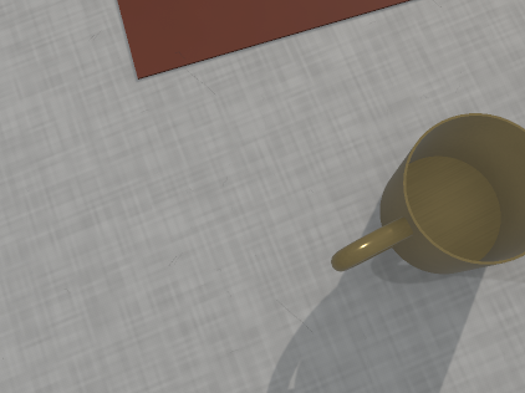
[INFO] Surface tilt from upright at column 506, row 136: 0°
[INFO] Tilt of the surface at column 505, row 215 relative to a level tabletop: 88°
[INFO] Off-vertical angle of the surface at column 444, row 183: 90°
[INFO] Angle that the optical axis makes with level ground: 79°
